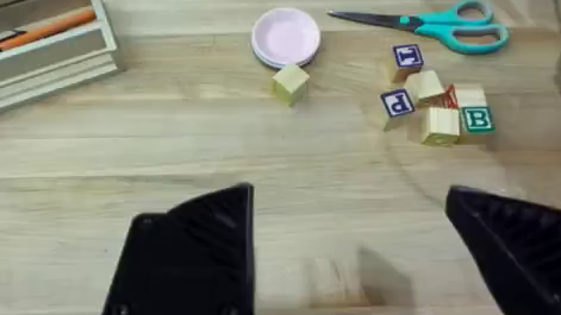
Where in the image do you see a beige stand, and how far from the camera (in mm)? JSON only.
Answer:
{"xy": [20, 33], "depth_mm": 517}

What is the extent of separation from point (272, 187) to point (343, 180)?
2.99 inches

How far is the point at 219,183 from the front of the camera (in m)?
0.456

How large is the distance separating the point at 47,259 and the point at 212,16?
1.127ft

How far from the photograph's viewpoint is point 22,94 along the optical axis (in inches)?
19.05

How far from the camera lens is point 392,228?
0.444 metres

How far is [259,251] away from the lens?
42.8 centimetres

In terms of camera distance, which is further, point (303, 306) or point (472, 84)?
point (472, 84)

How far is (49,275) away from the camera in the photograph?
1.345 ft

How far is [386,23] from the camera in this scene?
54.6 cm

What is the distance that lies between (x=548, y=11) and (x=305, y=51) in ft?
1.028

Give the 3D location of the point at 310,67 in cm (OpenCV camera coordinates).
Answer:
(3.5, -10.7, 52.2)

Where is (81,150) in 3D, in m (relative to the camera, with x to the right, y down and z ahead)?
(-0.220, -0.008, 0.466)

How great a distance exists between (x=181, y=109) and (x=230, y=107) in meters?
0.056

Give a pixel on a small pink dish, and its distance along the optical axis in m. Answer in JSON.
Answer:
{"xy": [287, 36], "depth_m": 0.530}

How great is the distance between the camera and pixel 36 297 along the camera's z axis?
0.401 meters

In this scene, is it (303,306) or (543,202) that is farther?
(543,202)

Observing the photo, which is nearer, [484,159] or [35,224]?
[35,224]

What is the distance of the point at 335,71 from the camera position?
520 millimetres
